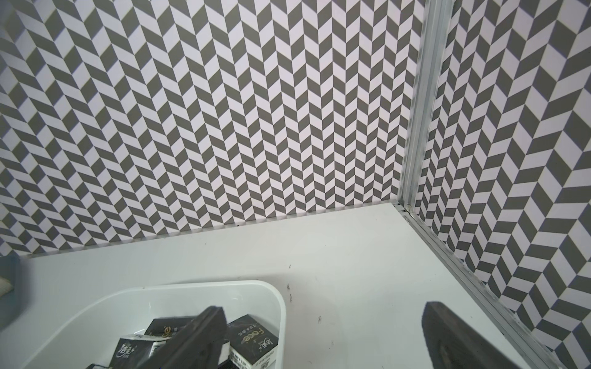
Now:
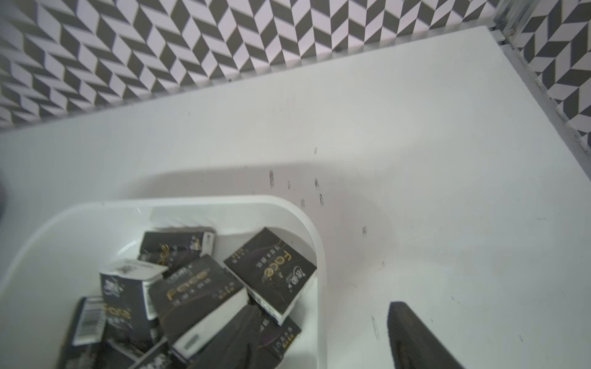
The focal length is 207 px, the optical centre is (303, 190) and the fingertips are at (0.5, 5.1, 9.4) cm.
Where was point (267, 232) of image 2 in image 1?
[248, 317]
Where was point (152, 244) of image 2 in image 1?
[158, 327]
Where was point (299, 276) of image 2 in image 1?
[267, 343]
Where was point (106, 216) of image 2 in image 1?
[133, 303]
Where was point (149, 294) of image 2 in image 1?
[153, 353]
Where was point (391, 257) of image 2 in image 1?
[338, 337]
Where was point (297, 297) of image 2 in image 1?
[265, 357]
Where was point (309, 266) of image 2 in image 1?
[275, 338]
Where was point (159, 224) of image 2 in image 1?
[165, 315]
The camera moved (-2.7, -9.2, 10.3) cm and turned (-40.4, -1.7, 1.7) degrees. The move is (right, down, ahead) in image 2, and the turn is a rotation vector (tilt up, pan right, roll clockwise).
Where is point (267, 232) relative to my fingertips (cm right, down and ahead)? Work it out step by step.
Same point in image 1: (248, 317)
Lens distortion: small, but non-square pixels can throw off triangulation
Depth ≈ 20.6 cm
Right of the camera ≈ -3.6 cm
Down from the camera ≈ 3.9 cm
Offset = (right, down, depth) - fingertips = (-3.6, 3.9, 20.6) - (0.5, 5.1, 9.4) = (-4.1, -1.2, 11.2) cm
Is that point where the fingertips would close? no
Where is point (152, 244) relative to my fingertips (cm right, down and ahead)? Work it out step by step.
Same point in image 1: (158, 327)
Lens distortion: small
Corrected for the turn = (158, 327) rotated by (40.4, 1.7, -1.7) degrees = (191, 167)
Disparity in y = 167 - 244 = -77 px
Pixels from centre = 167 - 190 = -23 px
Depth = (focal length · move down - pixels from centre · move ahead) / disparity = (207 · (-9.2) - (-23) · 10.3) / (-77) = (-1904.4 - (-236.9)) / (-77) = -1667.5 / (-77) = 21.7 cm
Right of the camera ≈ -15.9 cm
Down from the camera ≈ 5.2 cm
Offset = (right, down, depth) - fingertips = (-15.9, 5.2, 21.7) - (0.5, 5.1, 9.4) = (-16.4, 0.1, 12.3) cm
Is that point where the fingertips would close? no
